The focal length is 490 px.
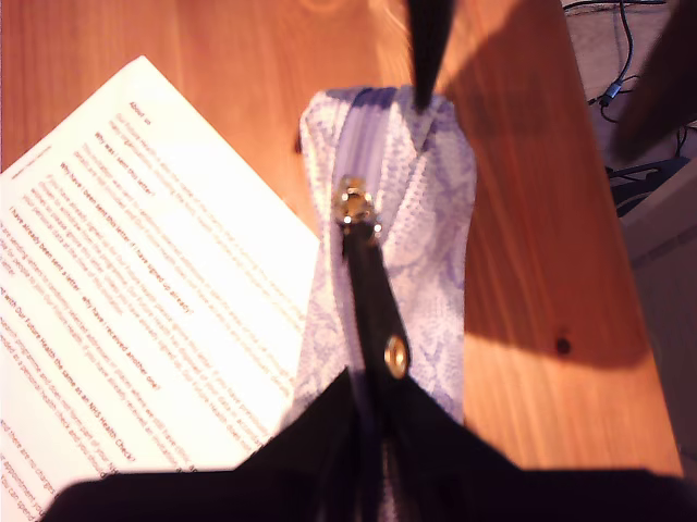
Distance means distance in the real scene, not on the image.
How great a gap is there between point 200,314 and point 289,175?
0.236 feet

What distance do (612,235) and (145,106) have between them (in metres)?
0.215

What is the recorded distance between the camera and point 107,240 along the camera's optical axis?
0.723ft

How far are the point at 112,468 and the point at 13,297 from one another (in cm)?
8.8

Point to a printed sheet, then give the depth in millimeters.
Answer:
(131, 305), 214 millimeters

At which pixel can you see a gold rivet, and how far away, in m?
(396, 352), 0.103 m

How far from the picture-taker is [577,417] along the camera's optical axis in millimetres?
195

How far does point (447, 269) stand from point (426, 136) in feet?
0.147

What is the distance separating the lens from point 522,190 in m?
0.212

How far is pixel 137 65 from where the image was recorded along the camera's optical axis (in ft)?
0.769

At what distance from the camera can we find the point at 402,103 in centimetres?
12.5

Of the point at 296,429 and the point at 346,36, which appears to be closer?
the point at 296,429

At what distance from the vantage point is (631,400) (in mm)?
194

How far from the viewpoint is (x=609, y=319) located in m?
0.200

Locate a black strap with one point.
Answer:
(370, 288)

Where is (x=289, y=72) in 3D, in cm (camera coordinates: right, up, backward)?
(-3.1, 9.0, -22.9)

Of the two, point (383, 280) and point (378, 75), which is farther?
point (378, 75)

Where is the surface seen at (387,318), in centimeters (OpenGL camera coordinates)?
(0.7, -1.1, -10.5)

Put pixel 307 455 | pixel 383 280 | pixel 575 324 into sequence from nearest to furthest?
pixel 307 455
pixel 383 280
pixel 575 324

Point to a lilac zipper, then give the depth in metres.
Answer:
(366, 137), 0.121 metres

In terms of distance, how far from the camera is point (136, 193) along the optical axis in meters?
0.223
